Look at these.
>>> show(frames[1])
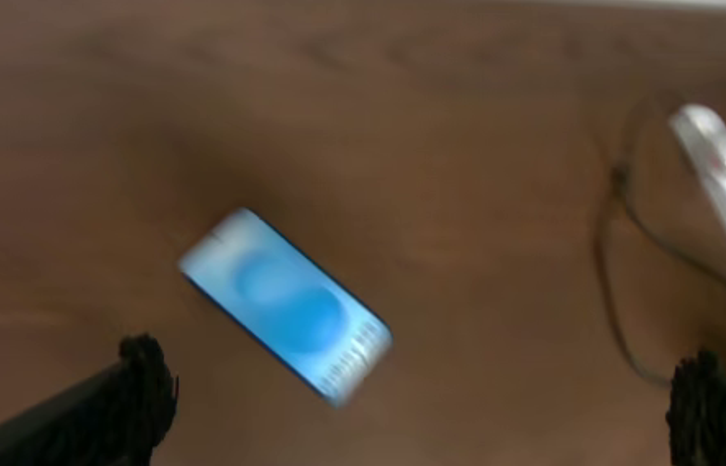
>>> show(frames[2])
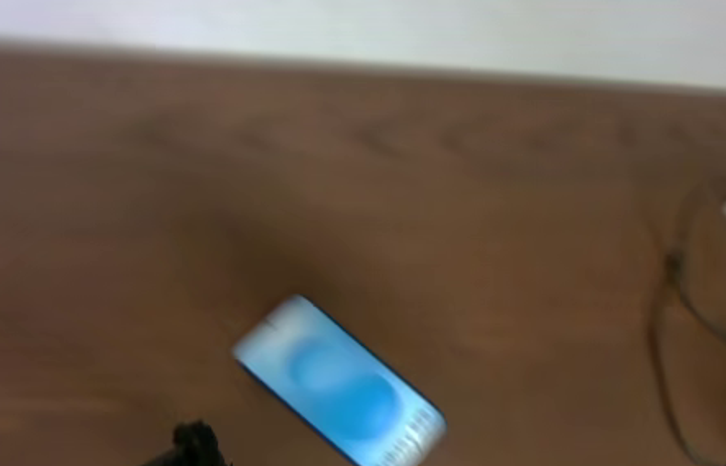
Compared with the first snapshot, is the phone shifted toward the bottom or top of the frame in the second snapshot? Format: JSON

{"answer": "bottom"}

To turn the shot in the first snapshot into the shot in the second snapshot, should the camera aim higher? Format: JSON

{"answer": "yes"}

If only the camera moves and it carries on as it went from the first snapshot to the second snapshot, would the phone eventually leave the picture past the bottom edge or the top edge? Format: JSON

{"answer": "the bottom edge"}

